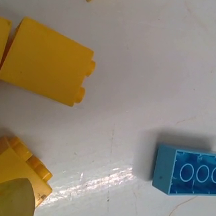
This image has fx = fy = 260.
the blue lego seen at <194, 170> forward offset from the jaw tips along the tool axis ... 8.0 cm
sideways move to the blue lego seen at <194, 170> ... 5.0 cm to the right
